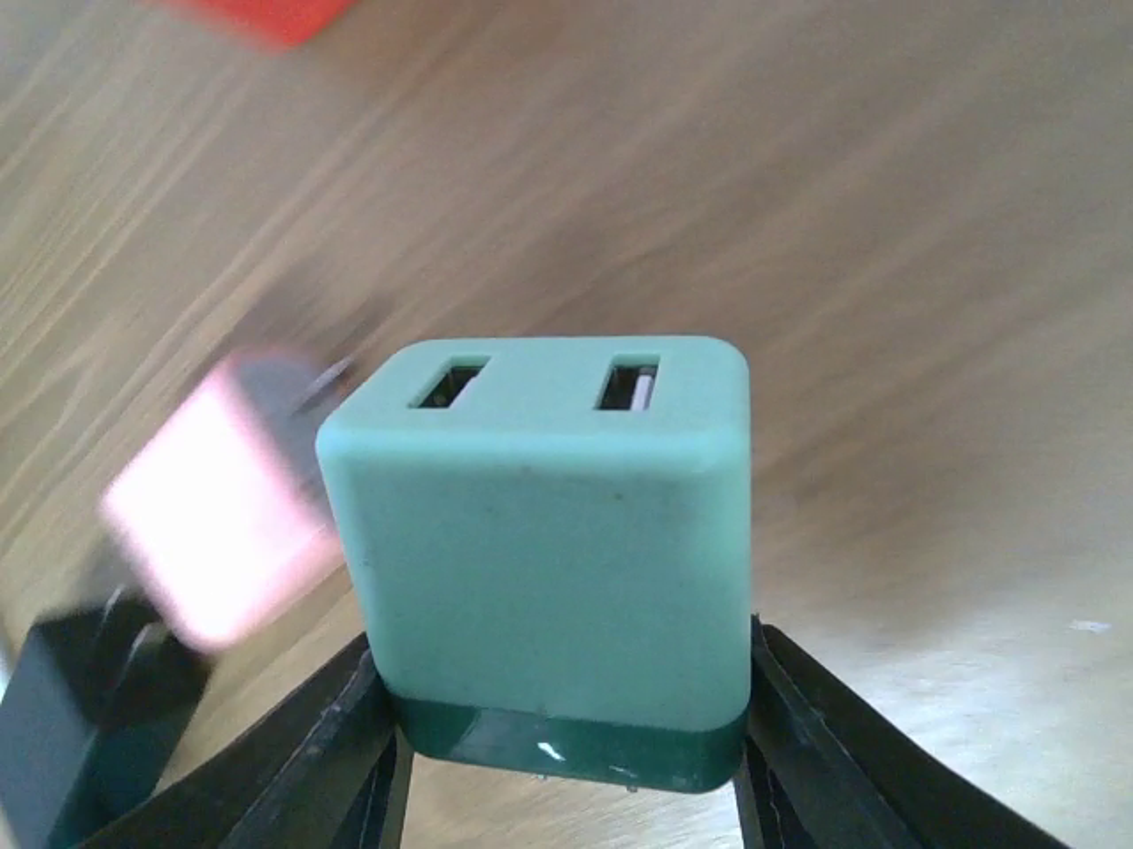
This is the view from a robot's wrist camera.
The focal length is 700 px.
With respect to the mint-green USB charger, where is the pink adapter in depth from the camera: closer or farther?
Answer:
farther
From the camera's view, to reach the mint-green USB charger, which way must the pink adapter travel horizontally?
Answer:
right
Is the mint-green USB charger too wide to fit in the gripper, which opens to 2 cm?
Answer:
yes
